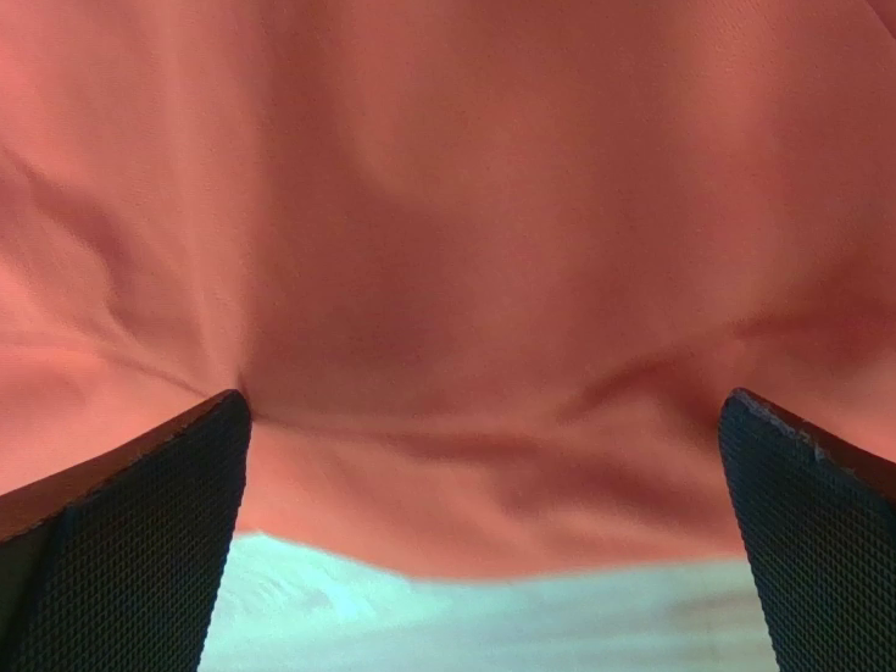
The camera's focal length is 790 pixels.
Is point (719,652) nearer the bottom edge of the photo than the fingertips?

Yes.

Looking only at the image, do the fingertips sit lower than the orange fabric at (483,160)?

Yes.

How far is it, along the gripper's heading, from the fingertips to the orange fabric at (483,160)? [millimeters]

Looks like 35 mm.

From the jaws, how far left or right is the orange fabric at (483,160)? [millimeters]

1 mm to the left, roughly.

